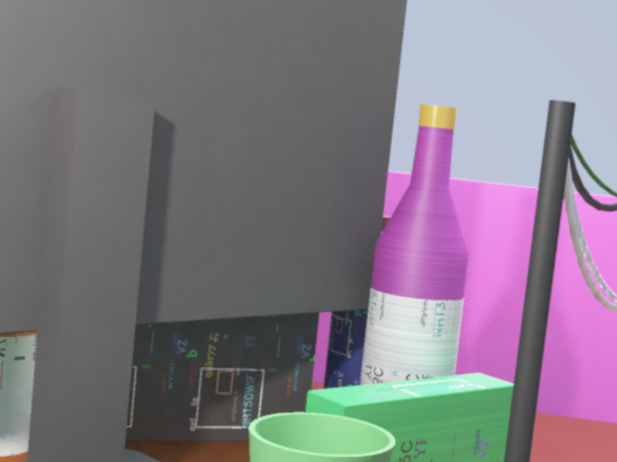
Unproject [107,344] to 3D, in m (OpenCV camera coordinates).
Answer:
(-0.127, 0.072, 0.663)

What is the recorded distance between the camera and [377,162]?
854mm

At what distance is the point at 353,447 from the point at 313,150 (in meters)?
0.263

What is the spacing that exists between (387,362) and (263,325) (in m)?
0.126

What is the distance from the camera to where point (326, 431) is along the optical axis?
0.630 metres

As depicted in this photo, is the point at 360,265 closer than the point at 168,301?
No

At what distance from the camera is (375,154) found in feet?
2.795

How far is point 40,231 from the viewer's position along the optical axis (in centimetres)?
65.0

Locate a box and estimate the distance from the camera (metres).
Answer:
[431, 437], 0.752 metres

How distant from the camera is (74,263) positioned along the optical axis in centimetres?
63.9

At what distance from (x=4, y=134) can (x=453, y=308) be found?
369 millimetres

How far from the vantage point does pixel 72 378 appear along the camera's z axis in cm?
64.9

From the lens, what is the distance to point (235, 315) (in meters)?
0.770

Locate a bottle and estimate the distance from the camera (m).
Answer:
(419,269), 0.802 m

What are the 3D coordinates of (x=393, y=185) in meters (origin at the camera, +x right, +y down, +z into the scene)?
(0.100, -0.054, 1.223)

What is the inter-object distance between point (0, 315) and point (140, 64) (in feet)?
0.600

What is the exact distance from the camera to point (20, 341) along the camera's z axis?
75.2 cm
